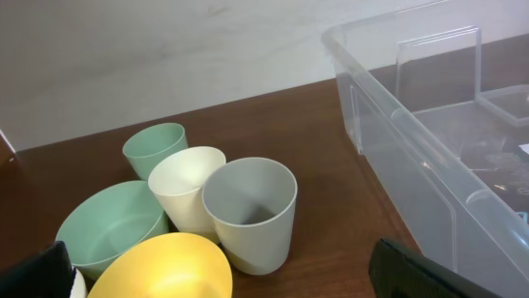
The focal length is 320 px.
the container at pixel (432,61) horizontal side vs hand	Right
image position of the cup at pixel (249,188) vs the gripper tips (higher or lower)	Higher
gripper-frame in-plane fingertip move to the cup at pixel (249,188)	Right: 24 mm; down: 90 mm
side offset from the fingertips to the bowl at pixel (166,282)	Left: 53 mm
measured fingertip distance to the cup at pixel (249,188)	195 mm
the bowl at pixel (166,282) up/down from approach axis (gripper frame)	Down: 169 mm
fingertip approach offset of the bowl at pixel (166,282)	134 mm
